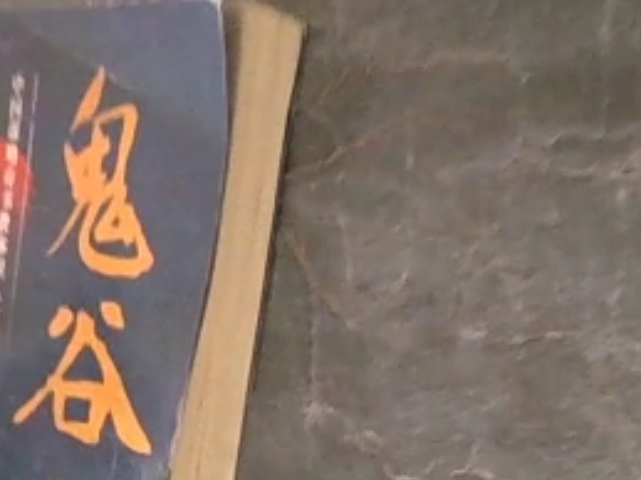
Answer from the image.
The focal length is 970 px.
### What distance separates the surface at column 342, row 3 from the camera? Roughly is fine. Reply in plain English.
20cm, roughly.

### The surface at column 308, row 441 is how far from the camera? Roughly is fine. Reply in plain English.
Its depth is about 20cm.

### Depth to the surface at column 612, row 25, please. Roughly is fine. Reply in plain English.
I'd say 17cm.

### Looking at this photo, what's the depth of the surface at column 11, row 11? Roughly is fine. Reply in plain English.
Its depth is about 24cm.

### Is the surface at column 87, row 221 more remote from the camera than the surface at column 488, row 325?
Yep

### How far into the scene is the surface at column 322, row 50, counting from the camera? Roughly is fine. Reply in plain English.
Around 21cm.

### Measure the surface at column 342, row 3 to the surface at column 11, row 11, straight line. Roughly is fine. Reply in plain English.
9cm

